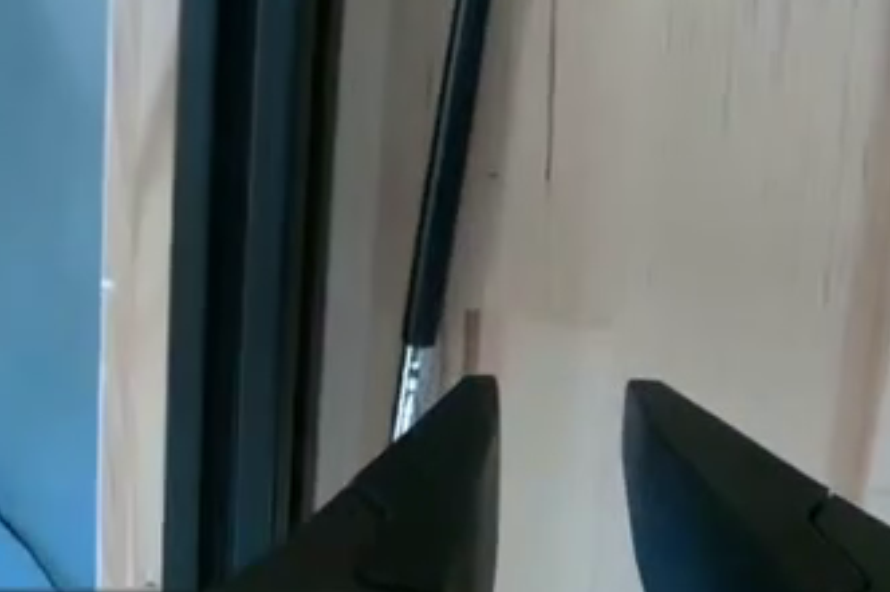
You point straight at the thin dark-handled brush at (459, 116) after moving 0.01 meters to the left and 0.03 meters up.
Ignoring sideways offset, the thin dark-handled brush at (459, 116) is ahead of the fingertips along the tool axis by 0.04 meters.
